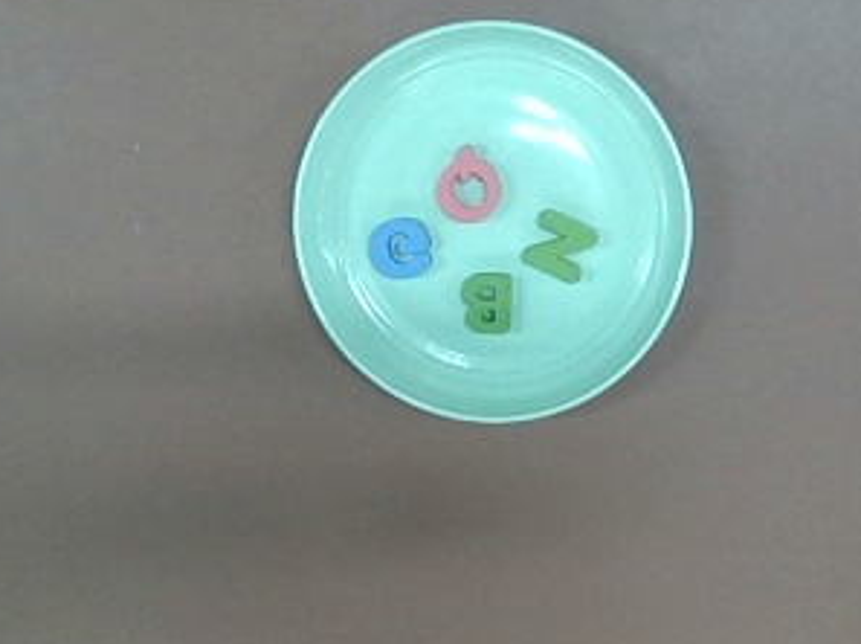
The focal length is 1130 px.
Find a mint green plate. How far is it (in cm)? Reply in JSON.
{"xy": [488, 198], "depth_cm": 57.6}
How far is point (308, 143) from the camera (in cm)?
55.2
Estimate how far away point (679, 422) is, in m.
0.599
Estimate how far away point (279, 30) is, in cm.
56.5
